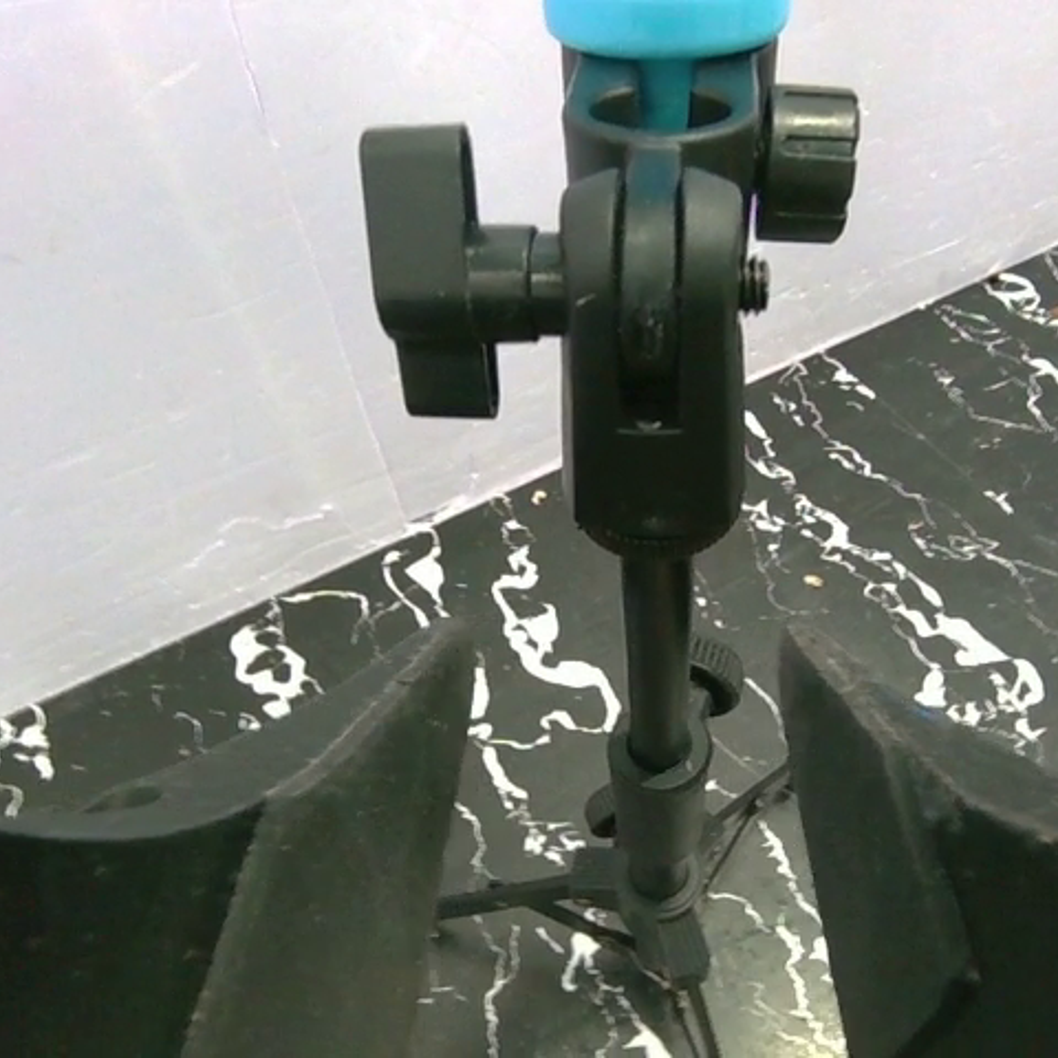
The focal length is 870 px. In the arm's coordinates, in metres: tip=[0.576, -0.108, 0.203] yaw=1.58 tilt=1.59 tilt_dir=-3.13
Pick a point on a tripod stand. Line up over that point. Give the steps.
Tripod stand: at (684, 155)
Going straight down, the gripper lands at: (625, 641)
Gap right in the picture ≈ 0.010 m
Gap up in the picture ≈ 0.003 m
Picture right, in the arm's axes = (cos(yaw), sin(yaw)) = (cos(1.58), sin(1.58)) = (-0.009, 1.000)
Picture up, in the arm's axes = (-sin(yaw), cos(yaw)) = (-1.000, -0.009)
Move = gap right × picture right + gap up × picture up = 0.010 × (-0.009, 1.000) + 0.003 × (-1.000, -0.009) = (-0.003, 0.010) m
Goal = tip + move = (0.576, -0.108) + (-0.003, 0.010) = (0.573, -0.098) m
Distance to move = √((-0.003)² + 0.010²) = 0.010 m
Lined up already (within 0.02 m)? 0.010 < 0.02, so yes
